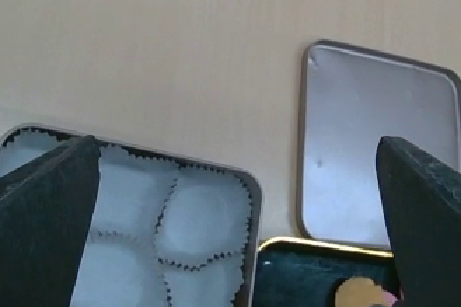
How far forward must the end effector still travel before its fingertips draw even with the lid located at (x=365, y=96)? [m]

0.237 m

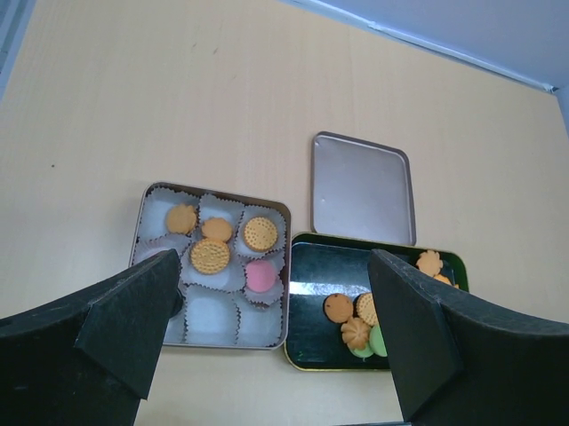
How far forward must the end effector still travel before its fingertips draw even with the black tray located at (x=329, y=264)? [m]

0.182 m

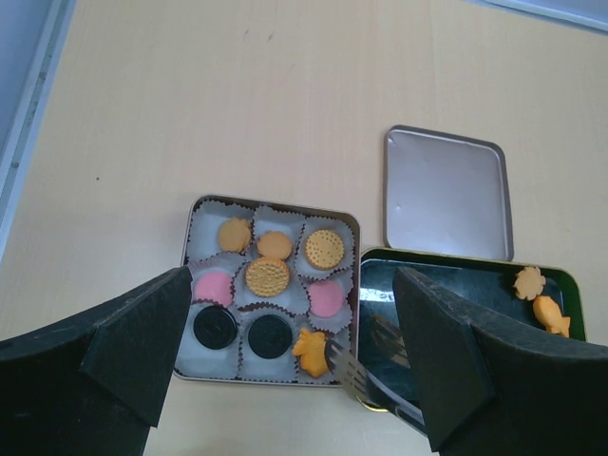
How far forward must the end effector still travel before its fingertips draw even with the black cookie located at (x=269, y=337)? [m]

0.079 m

